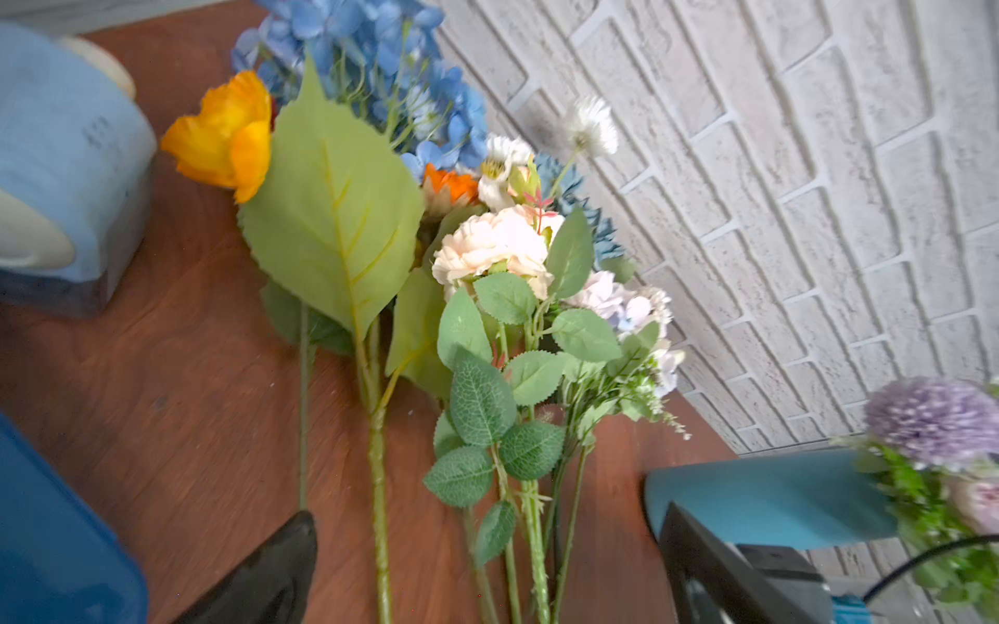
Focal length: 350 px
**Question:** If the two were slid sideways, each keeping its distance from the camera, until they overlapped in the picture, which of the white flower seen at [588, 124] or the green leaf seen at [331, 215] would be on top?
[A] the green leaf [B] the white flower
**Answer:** [A] the green leaf

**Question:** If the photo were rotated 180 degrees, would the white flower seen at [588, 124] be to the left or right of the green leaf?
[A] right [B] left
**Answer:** [B] left

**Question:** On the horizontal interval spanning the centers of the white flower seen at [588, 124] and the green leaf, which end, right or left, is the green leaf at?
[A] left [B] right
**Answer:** [A] left

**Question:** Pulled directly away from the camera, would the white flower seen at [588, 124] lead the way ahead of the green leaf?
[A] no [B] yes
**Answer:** [B] yes

